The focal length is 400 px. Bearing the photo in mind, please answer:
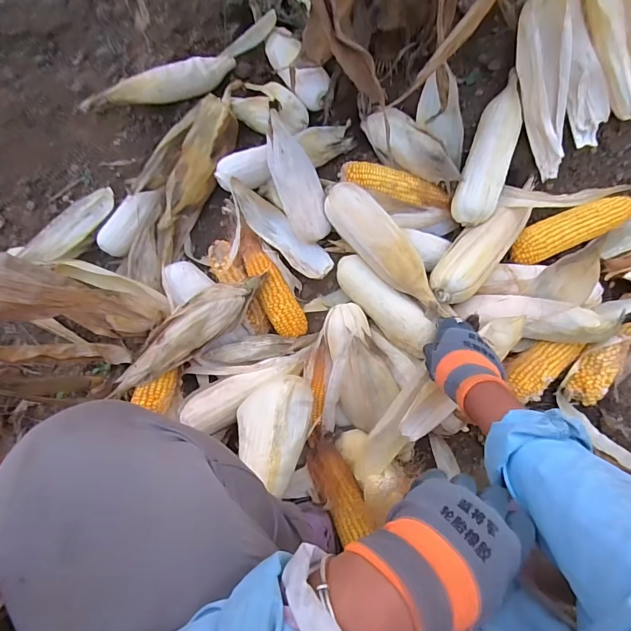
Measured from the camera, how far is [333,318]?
0.584 meters

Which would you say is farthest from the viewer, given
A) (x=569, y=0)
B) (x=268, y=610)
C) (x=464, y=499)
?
(x=569, y=0)

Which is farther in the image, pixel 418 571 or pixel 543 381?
pixel 543 381

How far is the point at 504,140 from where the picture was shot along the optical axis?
0.561 m

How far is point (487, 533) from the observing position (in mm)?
269

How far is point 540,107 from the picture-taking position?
21.46 inches

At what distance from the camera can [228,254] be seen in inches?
25.05

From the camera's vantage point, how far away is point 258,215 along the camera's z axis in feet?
2.093

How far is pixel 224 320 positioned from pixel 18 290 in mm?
306

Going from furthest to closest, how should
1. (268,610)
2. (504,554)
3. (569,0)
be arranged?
(569,0)
(504,554)
(268,610)

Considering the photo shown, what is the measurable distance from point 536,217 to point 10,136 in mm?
900

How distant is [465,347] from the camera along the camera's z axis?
458 mm

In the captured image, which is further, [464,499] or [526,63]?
[526,63]

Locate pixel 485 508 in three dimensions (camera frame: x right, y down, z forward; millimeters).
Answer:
(123, 140, 288)

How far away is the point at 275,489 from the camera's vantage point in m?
0.484

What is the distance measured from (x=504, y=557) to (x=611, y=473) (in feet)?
0.349

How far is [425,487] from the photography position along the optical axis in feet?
1.005

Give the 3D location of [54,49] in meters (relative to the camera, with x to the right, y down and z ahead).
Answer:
(-0.480, -0.488, 0.730)

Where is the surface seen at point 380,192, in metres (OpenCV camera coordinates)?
(0.099, -0.186, 0.603)

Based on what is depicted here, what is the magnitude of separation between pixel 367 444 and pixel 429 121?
1.610 ft

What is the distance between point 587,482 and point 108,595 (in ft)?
1.097

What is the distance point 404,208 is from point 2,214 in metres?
0.739

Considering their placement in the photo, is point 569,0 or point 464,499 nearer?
point 464,499
